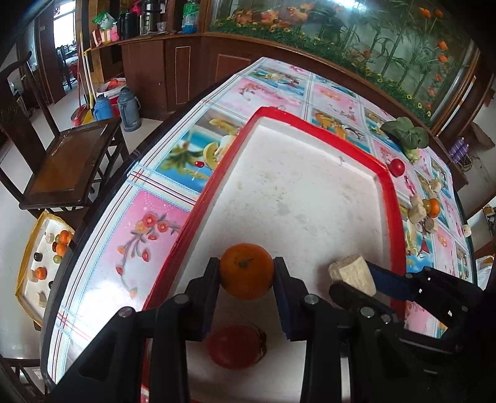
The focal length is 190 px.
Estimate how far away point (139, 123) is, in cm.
119.8
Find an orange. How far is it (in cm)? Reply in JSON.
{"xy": [247, 266], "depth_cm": 9.7}
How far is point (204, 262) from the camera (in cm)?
13.7
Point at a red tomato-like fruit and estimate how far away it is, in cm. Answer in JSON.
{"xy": [236, 346], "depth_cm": 9.0}
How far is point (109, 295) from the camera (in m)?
0.105
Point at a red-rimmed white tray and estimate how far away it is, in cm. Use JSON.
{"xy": [291, 189], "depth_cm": 18.6}
